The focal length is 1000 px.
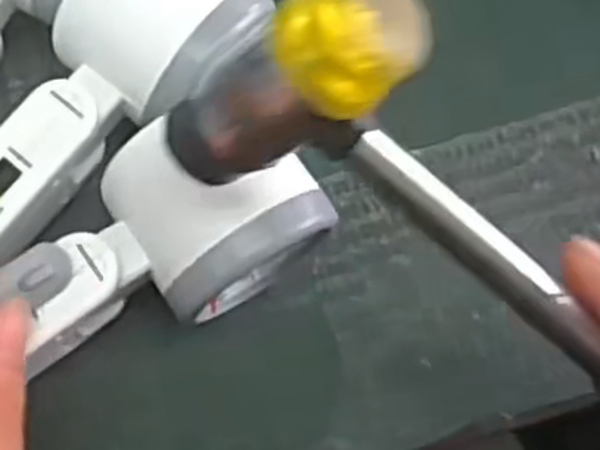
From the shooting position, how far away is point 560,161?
0.373m

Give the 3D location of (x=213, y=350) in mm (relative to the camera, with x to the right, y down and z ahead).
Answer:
(-29, 42, 335)

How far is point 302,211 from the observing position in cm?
29.9

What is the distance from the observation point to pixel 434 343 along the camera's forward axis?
0.348m

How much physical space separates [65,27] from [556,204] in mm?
181

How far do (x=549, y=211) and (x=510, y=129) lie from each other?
0.032m

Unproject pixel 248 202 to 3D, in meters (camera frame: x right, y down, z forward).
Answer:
(-0.015, -0.006, 0.290)

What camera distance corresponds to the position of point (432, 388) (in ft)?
1.133

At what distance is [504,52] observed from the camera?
0.384 meters

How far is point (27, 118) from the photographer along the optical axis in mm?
298

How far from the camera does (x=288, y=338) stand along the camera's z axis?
0.339m

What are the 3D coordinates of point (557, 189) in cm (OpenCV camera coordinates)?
(8.9, -1.3, 36.9)

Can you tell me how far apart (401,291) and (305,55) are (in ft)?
0.499

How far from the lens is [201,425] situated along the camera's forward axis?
32.9 centimetres

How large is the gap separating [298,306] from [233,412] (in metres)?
0.042

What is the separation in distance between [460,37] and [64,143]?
0.160 metres

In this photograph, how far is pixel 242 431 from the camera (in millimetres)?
330
